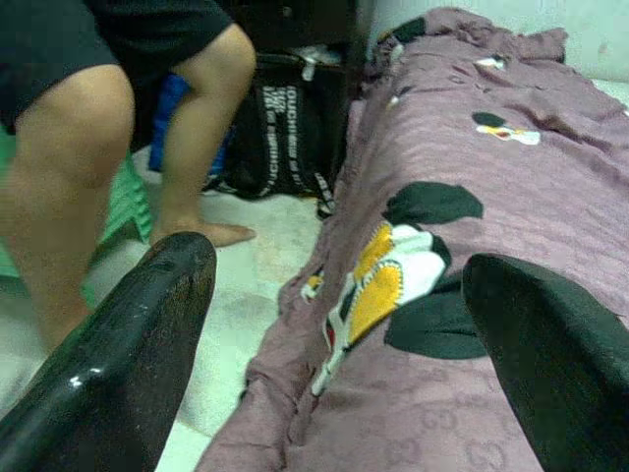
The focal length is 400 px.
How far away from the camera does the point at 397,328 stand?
27.7 cm

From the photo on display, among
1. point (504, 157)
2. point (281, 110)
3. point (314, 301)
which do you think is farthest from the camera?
point (281, 110)

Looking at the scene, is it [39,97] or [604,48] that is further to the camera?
[604,48]

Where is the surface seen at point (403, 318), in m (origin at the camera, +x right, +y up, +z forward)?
(0.060, -0.058, 0.283)

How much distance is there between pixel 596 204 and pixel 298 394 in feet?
1.487

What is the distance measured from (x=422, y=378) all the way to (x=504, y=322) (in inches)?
5.97

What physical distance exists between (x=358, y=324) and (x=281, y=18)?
2.845 feet

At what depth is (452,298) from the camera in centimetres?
27.6

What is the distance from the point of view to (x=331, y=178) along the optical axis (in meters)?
1.191

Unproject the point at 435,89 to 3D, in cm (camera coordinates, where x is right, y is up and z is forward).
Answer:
(23.1, 28.6, 78.3)

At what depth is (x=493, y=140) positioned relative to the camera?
0.569 metres

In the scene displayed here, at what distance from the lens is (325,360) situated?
0.401 meters

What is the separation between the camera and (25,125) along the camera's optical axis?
0.433 metres

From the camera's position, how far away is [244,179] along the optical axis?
45.60 inches

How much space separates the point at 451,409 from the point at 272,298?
68.6 cm

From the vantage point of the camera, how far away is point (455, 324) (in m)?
0.252

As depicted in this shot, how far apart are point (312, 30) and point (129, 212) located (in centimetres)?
60.6

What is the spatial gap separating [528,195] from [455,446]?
31.9 centimetres

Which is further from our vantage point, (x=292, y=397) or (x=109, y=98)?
(x=292, y=397)

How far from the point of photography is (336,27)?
3.118 feet

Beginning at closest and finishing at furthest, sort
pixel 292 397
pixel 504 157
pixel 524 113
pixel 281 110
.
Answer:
pixel 504 157, pixel 292 397, pixel 524 113, pixel 281 110

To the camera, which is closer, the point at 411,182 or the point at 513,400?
the point at 513,400

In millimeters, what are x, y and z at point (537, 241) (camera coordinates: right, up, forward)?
(180, -5, 327)
